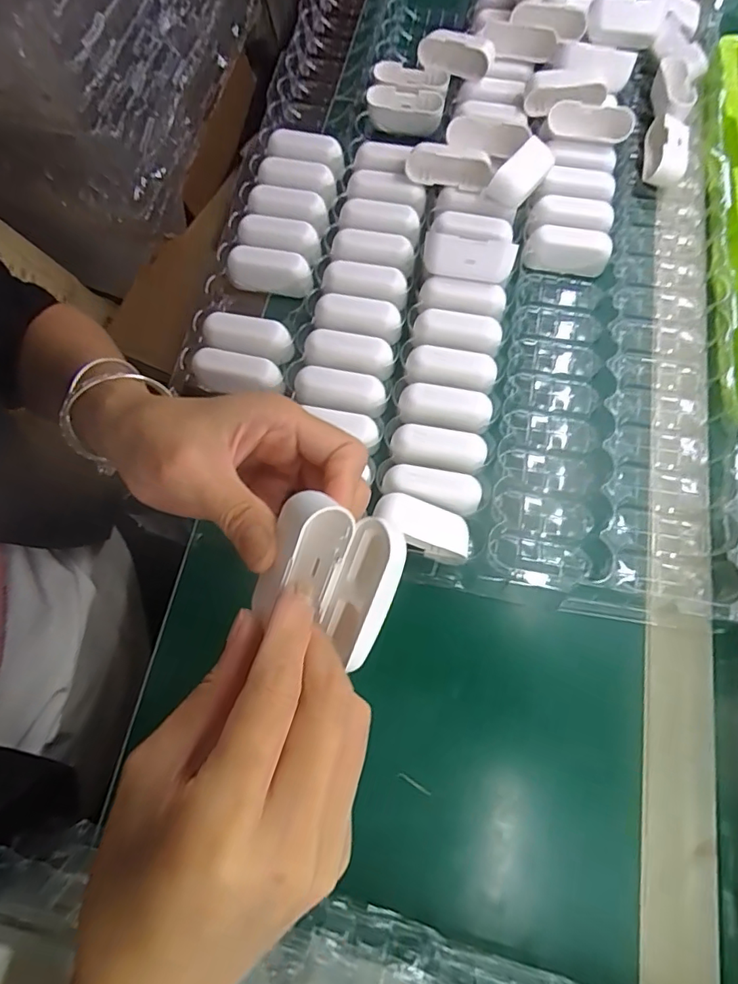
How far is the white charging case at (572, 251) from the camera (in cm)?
40.1
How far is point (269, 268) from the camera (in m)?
0.388
